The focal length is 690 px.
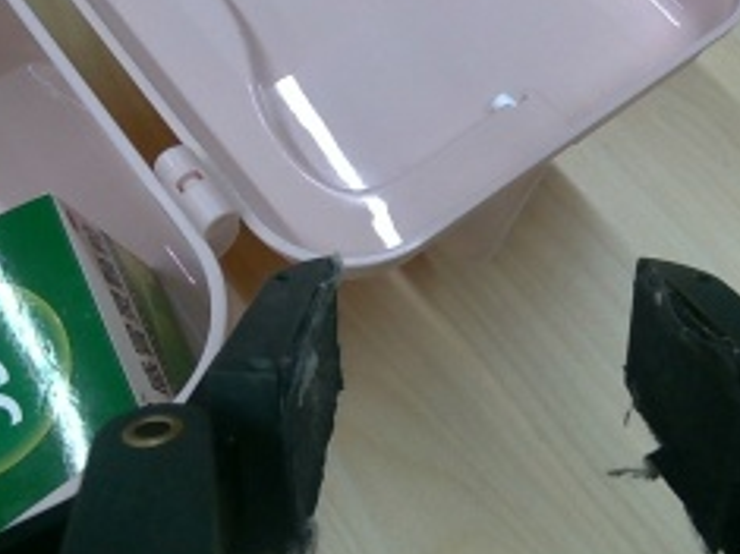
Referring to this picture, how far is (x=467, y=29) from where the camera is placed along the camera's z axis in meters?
0.19

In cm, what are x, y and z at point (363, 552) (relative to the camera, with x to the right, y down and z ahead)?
(-0.2, 9.6, 24.1)

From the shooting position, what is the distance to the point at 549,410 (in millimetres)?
249

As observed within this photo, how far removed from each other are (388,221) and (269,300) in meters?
0.08

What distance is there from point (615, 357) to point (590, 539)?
6.6 cm

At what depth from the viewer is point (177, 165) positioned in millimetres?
142

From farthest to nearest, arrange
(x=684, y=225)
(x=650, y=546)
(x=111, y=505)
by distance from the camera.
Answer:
(x=684, y=225)
(x=650, y=546)
(x=111, y=505)

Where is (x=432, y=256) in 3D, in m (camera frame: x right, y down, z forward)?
(0.025, -0.008, 0.270)

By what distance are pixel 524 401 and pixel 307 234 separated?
12.8 cm

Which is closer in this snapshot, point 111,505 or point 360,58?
point 111,505

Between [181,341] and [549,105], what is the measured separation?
153mm

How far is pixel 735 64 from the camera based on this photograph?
285 millimetres

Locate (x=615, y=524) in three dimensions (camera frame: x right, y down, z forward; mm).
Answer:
(87, 87, 236)

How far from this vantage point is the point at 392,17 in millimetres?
195

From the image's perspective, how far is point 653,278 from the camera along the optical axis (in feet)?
0.30

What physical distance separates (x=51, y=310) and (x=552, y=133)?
14.3 centimetres

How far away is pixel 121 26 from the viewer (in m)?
0.18

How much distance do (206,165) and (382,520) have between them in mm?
152

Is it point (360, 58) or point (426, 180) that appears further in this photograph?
point (360, 58)

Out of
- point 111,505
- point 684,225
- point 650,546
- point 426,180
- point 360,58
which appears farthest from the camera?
point 684,225

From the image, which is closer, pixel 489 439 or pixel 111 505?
pixel 111 505

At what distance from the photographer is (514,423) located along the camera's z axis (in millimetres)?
249

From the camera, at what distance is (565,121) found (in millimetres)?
174
